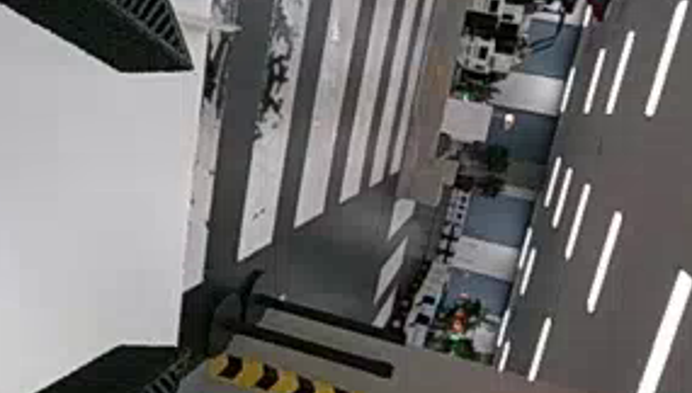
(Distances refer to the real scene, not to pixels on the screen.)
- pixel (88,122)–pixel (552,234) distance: 10.87 m
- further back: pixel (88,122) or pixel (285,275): pixel (285,275)
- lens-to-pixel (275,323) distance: 3.26 m
